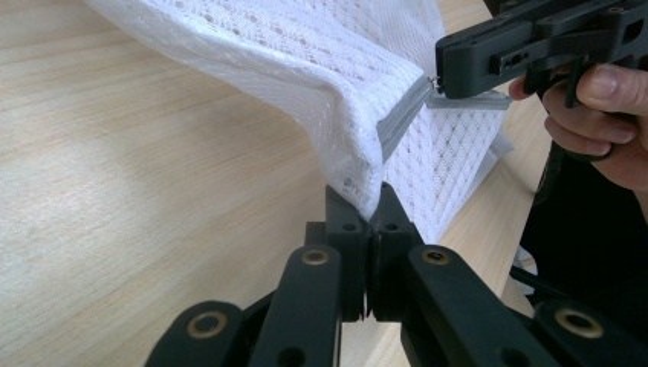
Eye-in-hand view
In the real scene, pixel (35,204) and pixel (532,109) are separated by 510 millimeters, point to point.
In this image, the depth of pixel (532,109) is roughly 439 millimeters.
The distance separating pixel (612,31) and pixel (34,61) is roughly 209 millimeters.
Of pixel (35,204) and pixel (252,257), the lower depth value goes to pixel (35,204).
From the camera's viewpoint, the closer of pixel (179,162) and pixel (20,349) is pixel (20,349).
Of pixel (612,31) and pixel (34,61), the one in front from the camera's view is pixel (34,61).
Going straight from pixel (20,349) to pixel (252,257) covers 67 millimeters.
